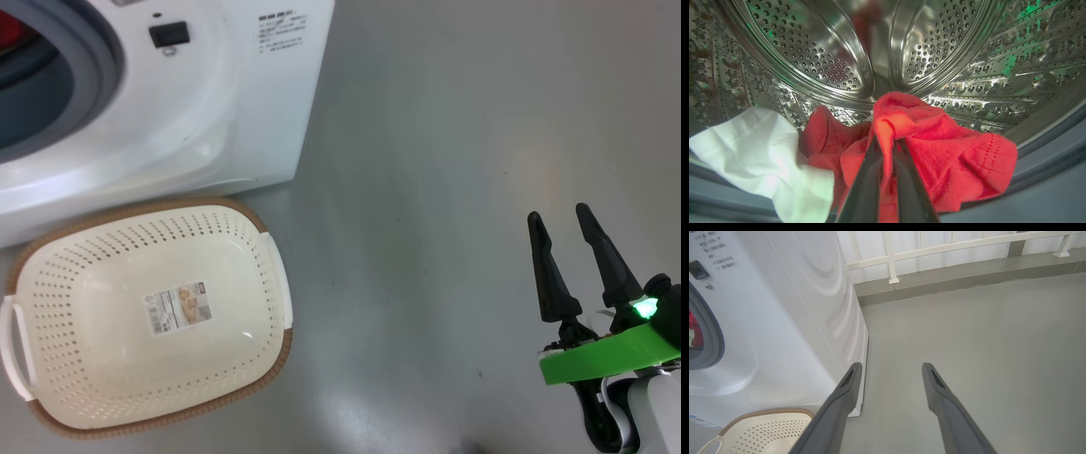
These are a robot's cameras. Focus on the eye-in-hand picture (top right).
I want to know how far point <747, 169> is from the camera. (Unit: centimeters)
11.1 centimeters
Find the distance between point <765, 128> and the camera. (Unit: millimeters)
135 millimeters
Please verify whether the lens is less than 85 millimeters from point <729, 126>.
Nope
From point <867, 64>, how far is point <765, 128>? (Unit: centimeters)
24.7 centimeters
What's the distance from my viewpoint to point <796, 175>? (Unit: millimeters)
118 millimeters
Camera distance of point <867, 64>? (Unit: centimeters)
34.1 centimeters
